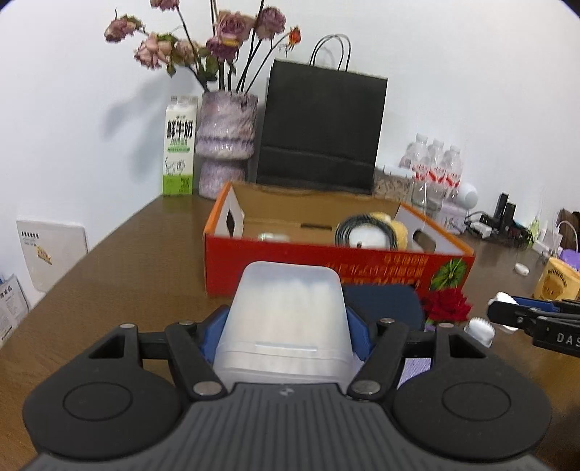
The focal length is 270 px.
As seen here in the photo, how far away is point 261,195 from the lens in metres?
0.465

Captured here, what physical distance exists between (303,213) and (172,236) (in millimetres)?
232

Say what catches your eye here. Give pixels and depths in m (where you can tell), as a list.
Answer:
- translucent white plastic box (286, 312): 0.116 m
- black paper bag (319, 127): 0.542 m
- red cardboard box (362, 261): 0.271 m
- milk carton (179, 145): 0.552 m
- red rose (446, 306): 0.261 m
- black cable coil (359, 228)

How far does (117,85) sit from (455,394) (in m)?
0.869

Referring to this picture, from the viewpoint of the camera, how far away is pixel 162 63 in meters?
0.402

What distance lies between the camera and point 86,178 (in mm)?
653

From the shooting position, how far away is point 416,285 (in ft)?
0.971

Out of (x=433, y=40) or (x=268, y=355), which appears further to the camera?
(x=433, y=40)

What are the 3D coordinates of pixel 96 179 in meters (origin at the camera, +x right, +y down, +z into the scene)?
(-0.583, -0.193, 0.659)

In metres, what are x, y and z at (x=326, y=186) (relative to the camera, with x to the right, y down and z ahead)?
(0.084, -0.125, 0.591)

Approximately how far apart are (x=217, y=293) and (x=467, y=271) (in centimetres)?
31.2

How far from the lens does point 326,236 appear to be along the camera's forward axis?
470mm

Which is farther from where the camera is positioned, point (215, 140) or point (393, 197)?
point (393, 197)

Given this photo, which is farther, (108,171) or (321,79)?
(108,171)

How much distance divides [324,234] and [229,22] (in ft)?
1.398

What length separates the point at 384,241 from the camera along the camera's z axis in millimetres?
366

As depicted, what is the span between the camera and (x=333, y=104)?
0.522 meters

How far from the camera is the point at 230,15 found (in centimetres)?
34.4
